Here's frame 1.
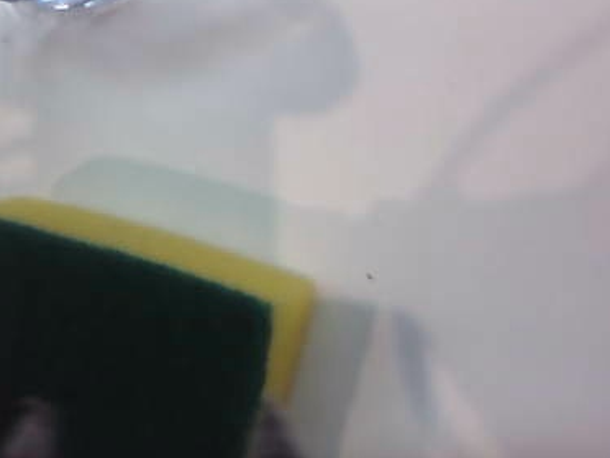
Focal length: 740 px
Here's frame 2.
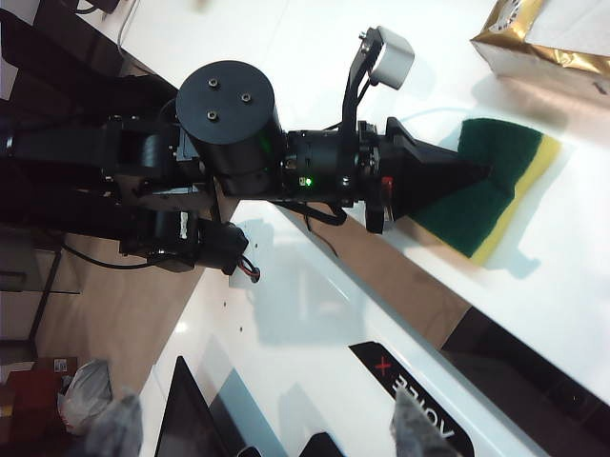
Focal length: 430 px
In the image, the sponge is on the right.
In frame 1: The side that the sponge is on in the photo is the left.
